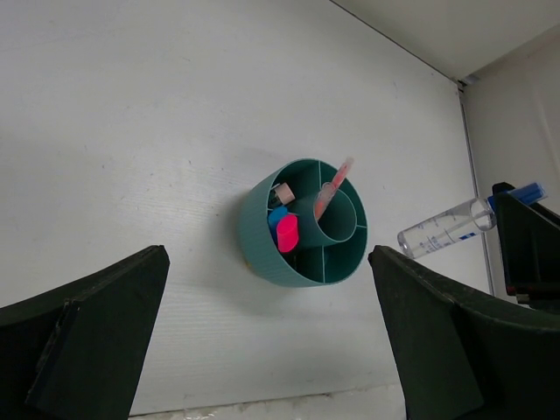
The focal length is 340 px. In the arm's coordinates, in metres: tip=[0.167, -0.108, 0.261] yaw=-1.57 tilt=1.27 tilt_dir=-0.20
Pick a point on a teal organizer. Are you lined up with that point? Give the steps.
Teal organizer: pixel (321, 266)
Spot straight below the gripper: (145, 296)
Offset right in the picture: about 0.165 m
Offset up in the picture: about 0.032 m
Picture right, in the arm's axes = (cos(yaw), sin(yaw)) = (cos(-1.57), sin(-1.57)) = (0.001, -1.000)
Picture up, in the arm's axes = (-sin(yaw), cos(yaw)) = (1.000, 0.001)
Move = offset right * picture right + offset up * picture up = 0.165 * (0.001, -1.000) + 0.032 * (1.000, 0.001) = (0.032, -0.165) m
New position = tip + move = (0.167, -0.108) + (0.032, -0.165) = (0.199, -0.273) m
Length of the move = sqrt(0.032^2 + (-0.165)^2) = 0.168 m
Lined up (within 0.02 m)? 0.168 >= 0.02, so no
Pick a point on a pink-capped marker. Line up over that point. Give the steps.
Pink-capped marker: pixel (286, 229)
Spot straight below the gripper: (145, 296)
Offset right in the picture: about 0.103 m
Offset up in the picture: about 0.060 m
Picture right, in the arm's axes = (cos(yaw), sin(yaw)) = (cos(-1.57), sin(-1.57)) = (0.001, -1.000)
Picture up, in the arm's axes = (-sin(yaw), cos(yaw)) = (1.000, 0.001)
Move = offset right * picture right + offset up * picture up = 0.103 * (0.001, -1.000) + 0.060 * (1.000, 0.001) = (0.060, -0.103) m
New position = tip + move = (0.167, -0.108) + (0.060, -0.103) = (0.227, -0.211) m
Length of the move = sqrt(0.060^2 + (-0.103)^2) = 0.119 m
Already lined up (within 0.02 m)? 0.119 >= 0.02, so no
